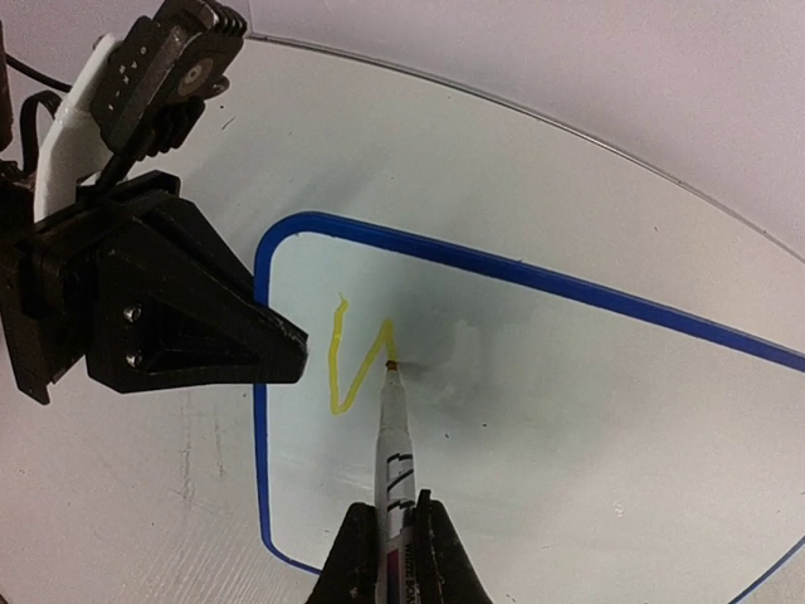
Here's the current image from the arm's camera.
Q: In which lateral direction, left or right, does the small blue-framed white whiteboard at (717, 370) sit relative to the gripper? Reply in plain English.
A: Right, I think.
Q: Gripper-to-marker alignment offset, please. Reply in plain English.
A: Shift 0.2 centimeters to the left and 0.5 centimeters up.
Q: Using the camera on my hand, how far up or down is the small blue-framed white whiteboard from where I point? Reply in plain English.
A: Nudge it 1.3 centimeters up.
